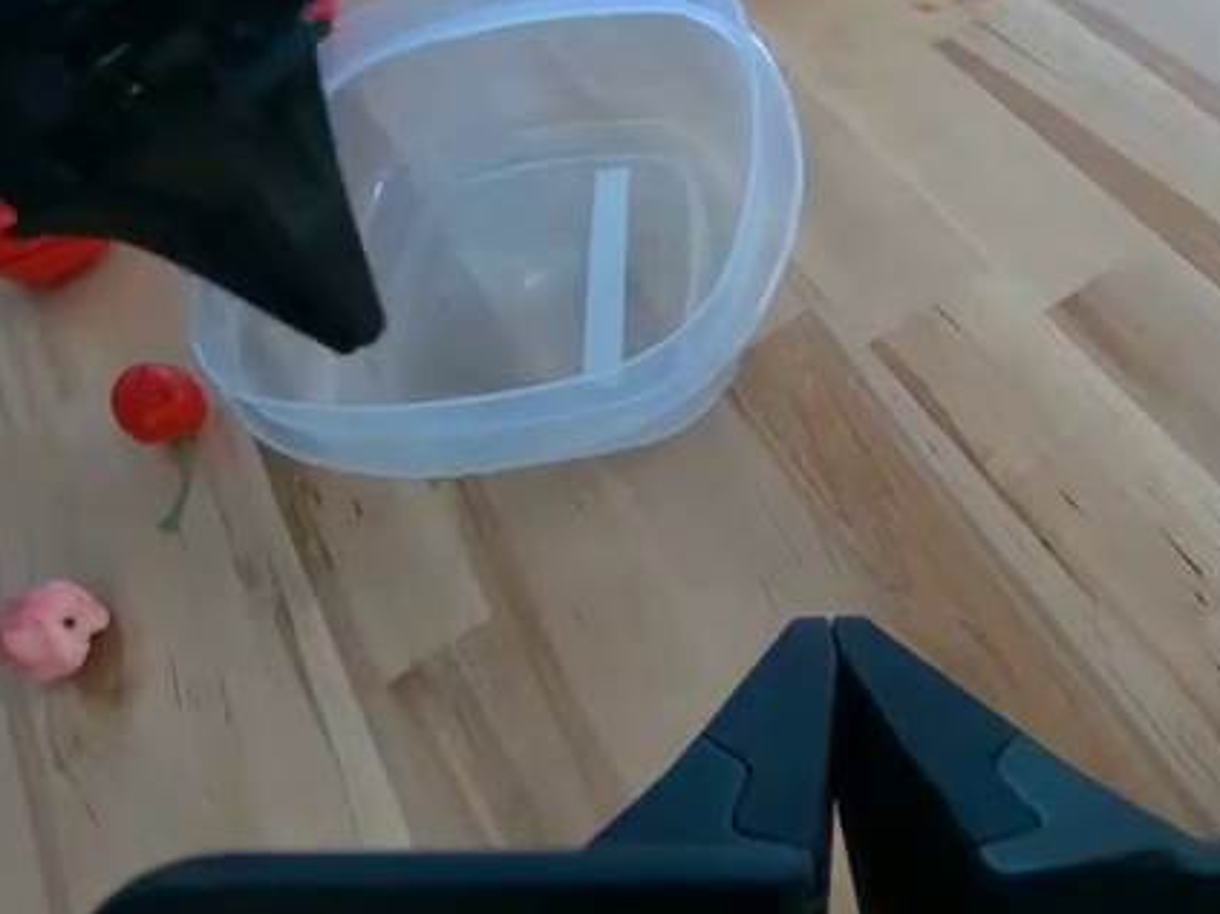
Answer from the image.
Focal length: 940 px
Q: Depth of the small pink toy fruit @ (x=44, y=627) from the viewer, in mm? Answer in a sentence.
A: The distance from the camera to the small pink toy fruit @ (x=44, y=627) is 265 mm.
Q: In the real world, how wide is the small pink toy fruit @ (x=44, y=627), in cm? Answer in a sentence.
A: The small pink toy fruit @ (x=44, y=627) measures 3 cm across.
